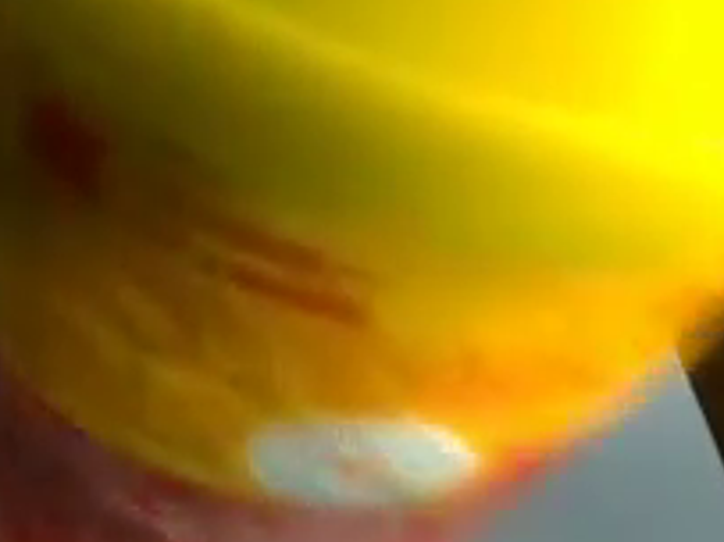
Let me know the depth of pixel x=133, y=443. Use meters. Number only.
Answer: 0.084
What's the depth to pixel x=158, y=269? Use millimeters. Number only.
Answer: 68
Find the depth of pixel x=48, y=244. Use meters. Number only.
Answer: 0.071
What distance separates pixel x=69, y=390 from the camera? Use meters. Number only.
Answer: 0.082
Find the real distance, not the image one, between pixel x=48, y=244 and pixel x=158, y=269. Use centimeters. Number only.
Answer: 0.8
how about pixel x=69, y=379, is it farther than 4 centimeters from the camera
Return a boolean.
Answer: true
